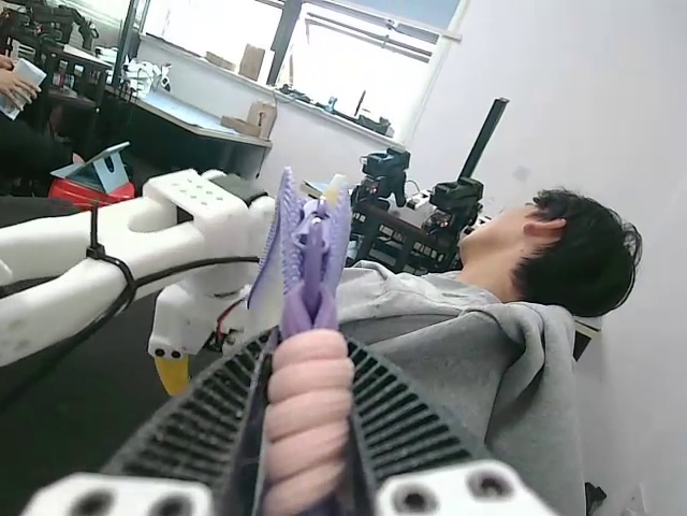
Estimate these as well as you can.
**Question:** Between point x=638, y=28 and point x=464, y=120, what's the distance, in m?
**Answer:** 0.6 m

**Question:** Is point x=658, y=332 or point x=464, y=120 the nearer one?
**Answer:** Point x=658, y=332

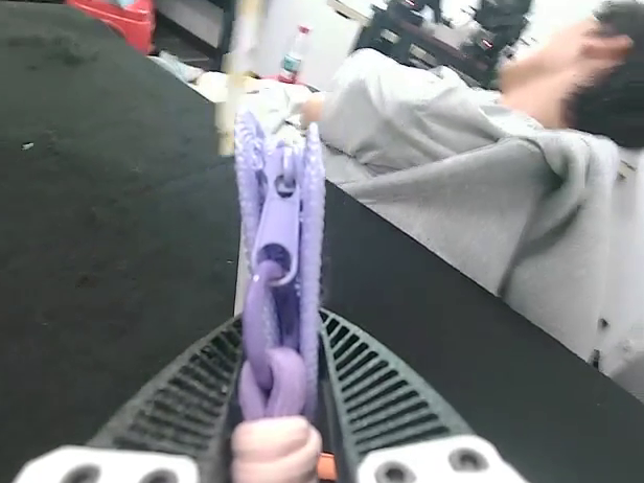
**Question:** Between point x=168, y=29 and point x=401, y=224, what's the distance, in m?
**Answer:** 2.5 m

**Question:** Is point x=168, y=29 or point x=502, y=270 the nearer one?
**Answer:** Point x=502, y=270

